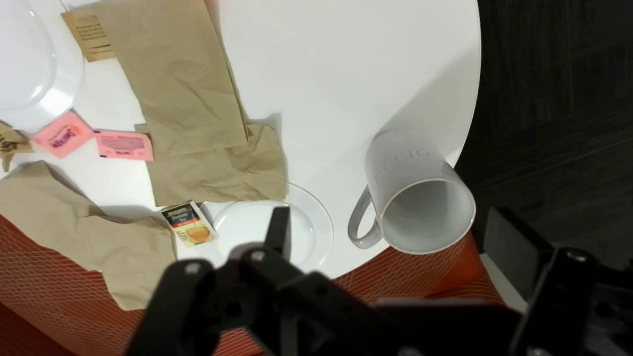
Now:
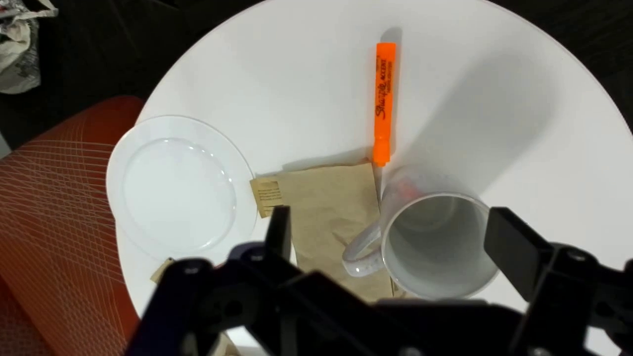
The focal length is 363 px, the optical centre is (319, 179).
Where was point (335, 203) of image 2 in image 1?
[170, 41]
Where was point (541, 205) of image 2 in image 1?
[383, 36]
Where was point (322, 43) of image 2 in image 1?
out of view
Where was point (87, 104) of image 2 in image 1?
out of view
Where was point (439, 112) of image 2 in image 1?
out of view
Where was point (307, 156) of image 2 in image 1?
out of view
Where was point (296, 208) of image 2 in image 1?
[126, 49]
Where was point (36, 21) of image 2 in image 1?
out of view
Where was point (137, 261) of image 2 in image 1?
out of view
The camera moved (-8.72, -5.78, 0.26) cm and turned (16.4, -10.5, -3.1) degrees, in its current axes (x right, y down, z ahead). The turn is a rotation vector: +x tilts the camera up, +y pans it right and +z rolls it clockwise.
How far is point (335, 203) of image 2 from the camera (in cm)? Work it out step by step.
In image 1: (170, 41)
Lens distortion: small
Corrected for the turn = (170, 41) rotated by (-16.4, 10.5, 3.1) degrees = (254, 150)
Disparity in x = 254 - 335 = -81 px
Pixels from centre = 254 - 319 = -65 px
Depth = (focal length * move right - pixels from centre * move ahead) / disparity = (363 * (-8.72) - (-65) * 0.26) / (-81) = (-3165.36 - (-16.9)) / (-81) = -3148.46 / (-81) = 38.9 cm
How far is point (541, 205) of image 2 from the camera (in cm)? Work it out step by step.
In image 1: (383, 36)
Lens distortion: small
Corrected for the turn = (383, 36) rotated by (-16.4, 10.5, 3.1) degrees = (453, 148)
Disparity in x = 453 - 541 = -88 px
Pixels from centre = 453 - 319 = 134 px
Depth = (focal length * move right - pixels from centre * move ahead) / disparity = (363 * (-8.72) - 134 * 0.26) / (-88) = (-3165.36 - 34.84) / (-88) = -3200.2 / (-88) = 36.4 cm
